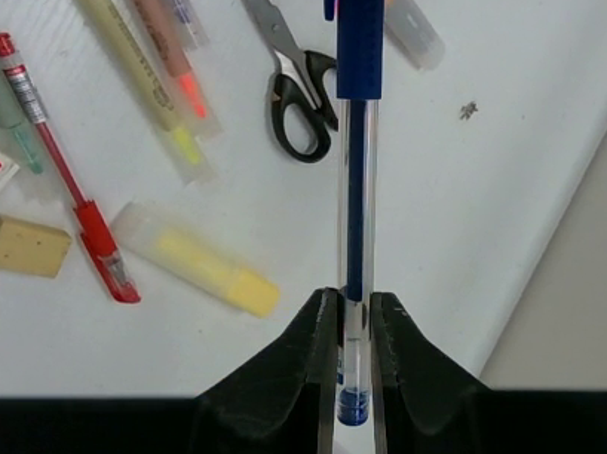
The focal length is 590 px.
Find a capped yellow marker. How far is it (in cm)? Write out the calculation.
Location: (193, 257)
Edges: (184, 281), (207, 241)
Apparent size = sqrt((207 - 184)^2 + (281 - 241)^2) = 46 px
Actual size ≈ 2.6 cm
Depth = focal length * actual size / apparent size = 590 * 2.6 / 46 = 33.3 cm
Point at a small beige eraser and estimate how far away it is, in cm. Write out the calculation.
Location: (24, 244)
Edges: (15, 273), (28, 221)
Apparent size = sqrt((28 - 15)^2 + (273 - 221)^2) = 54 px
Actual size ≈ 2.4 cm
Depth = focal length * actual size / apparent size = 590 * 2.4 / 54 = 26.2 cm
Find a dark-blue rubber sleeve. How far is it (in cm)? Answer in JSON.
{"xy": [358, 31], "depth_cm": 11.7}
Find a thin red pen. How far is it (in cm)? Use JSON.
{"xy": [58, 163], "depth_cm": 26.4}
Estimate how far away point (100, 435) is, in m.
0.03
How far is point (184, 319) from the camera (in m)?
0.35
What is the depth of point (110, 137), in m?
0.28
